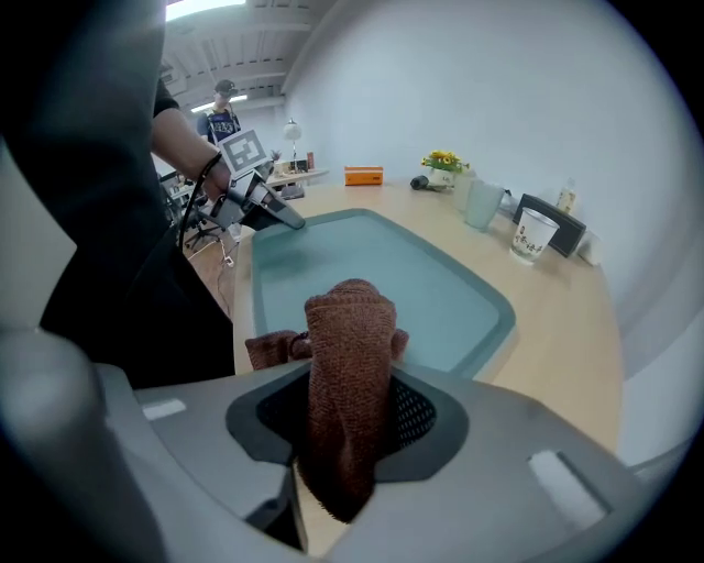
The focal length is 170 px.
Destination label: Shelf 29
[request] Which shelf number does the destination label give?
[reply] The label gives shelf 29.
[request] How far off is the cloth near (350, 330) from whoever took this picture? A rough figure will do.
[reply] 0.08 meters
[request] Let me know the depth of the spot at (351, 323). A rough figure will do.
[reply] 0.08 meters
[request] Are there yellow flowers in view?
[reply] Yes, there are yellow flowers towards the back of the table.
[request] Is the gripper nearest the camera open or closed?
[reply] Closed on an item
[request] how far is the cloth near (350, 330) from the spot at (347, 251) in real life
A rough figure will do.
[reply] 0.18 meters
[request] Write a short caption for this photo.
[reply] A gripper holds a brown cloth over a tray on a light wooden table.
